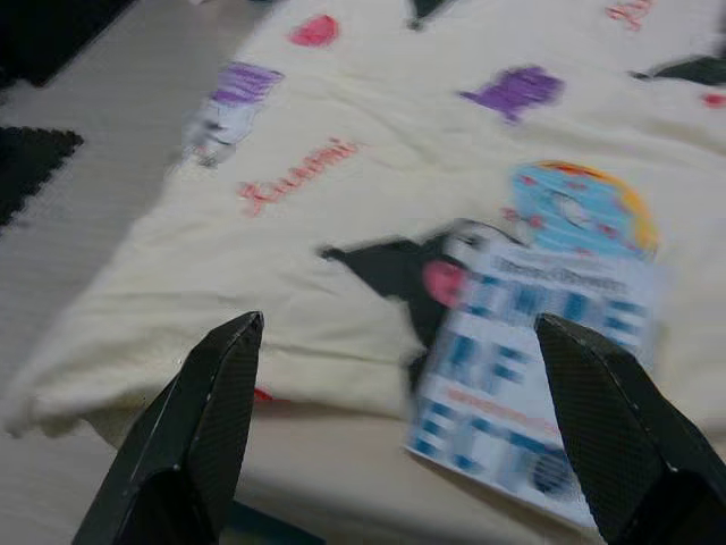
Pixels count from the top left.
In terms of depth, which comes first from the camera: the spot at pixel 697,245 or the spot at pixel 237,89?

spot at pixel 697,245

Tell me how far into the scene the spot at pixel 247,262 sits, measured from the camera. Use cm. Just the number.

43.4

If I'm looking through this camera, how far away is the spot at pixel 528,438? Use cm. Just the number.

32.9

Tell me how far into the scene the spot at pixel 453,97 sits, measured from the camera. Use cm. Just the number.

55.6

